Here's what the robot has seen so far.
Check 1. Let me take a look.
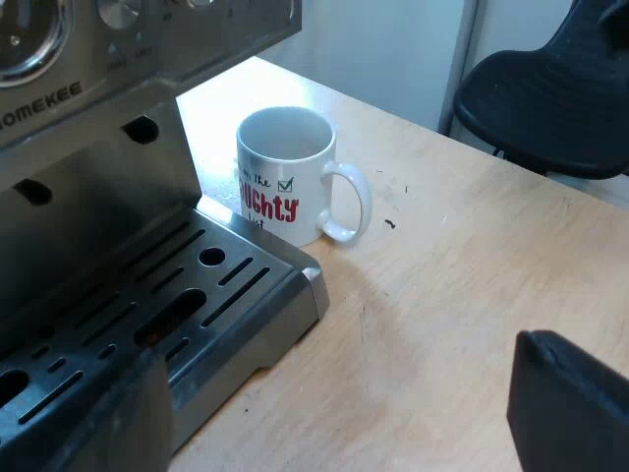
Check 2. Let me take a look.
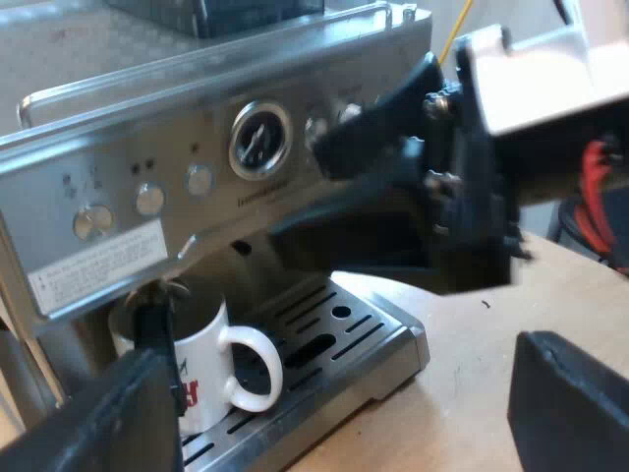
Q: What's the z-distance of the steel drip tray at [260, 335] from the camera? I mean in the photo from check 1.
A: Roughly 15.4 inches
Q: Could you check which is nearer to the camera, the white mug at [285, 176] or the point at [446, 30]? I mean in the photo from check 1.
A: The white mug at [285, 176]
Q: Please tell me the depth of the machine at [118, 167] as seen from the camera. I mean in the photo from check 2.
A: Roughly 11.3 inches
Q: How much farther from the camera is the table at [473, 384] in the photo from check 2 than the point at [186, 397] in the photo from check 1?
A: 8.2 inches
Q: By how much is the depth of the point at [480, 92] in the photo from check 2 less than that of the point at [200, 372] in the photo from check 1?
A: 6.0 inches
